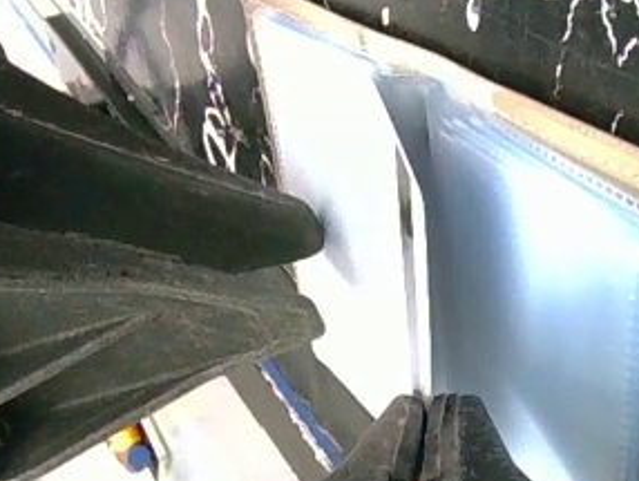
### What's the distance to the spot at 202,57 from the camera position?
Approximately 28.4 cm.

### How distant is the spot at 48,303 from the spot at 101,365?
Approximately 2.3 cm.

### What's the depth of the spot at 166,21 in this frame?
Approximately 30.4 cm.

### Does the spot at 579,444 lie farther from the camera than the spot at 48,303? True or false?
False.

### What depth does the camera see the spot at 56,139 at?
Approximately 19.5 cm.

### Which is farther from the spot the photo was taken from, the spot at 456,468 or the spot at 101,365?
The spot at 101,365.

